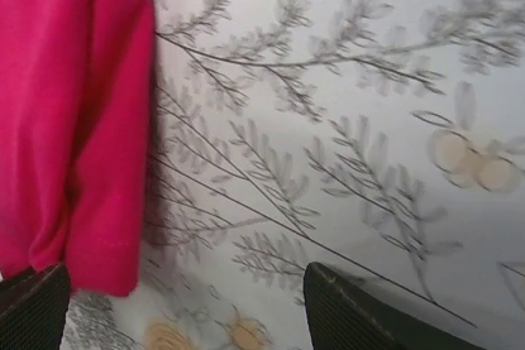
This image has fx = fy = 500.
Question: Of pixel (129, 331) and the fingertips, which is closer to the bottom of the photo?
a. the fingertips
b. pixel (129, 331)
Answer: b. pixel (129, 331)

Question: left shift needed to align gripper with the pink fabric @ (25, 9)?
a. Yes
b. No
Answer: a. Yes

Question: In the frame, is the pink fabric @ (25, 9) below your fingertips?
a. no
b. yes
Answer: a. no

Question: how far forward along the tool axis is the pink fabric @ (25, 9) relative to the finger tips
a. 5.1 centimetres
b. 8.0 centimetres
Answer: b. 8.0 centimetres

